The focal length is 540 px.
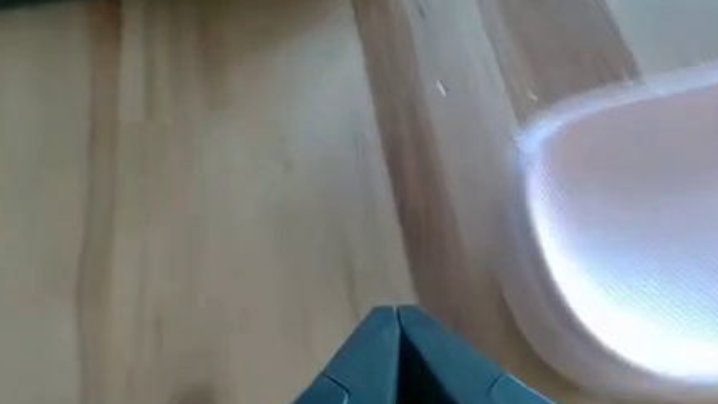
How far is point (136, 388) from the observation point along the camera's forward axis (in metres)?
0.143

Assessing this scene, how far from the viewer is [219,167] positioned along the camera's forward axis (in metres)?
0.174

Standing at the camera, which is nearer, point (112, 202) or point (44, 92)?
point (112, 202)

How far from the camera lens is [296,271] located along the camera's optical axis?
156 mm

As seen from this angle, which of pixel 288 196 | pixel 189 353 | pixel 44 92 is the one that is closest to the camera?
pixel 189 353

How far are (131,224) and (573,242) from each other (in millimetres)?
131

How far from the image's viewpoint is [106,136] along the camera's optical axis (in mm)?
184

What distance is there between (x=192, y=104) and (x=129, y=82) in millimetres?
27

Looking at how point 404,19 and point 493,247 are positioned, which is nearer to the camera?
point 493,247

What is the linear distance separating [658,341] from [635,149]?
2.15 inches

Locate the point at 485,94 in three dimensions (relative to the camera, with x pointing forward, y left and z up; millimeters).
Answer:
(180, -41, 35)

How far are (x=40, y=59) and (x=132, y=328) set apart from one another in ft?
0.383

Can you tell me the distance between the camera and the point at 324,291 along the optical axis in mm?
152

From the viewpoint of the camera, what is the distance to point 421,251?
15.6 cm

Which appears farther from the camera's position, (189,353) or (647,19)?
(647,19)

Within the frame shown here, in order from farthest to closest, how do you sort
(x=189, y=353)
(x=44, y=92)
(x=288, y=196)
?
1. (x=44, y=92)
2. (x=288, y=196)
3. (x=189, y=353)

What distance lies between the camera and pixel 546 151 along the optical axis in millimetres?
157

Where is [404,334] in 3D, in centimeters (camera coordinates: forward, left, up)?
(8.8, -0.8, -2.2)

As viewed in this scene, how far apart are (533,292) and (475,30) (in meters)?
0.097

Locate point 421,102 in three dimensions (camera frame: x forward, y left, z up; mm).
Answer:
(181, -21, 32)

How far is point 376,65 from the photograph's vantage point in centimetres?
18.9

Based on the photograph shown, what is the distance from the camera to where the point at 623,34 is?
18.8cm

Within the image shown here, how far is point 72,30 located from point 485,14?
0.155 m
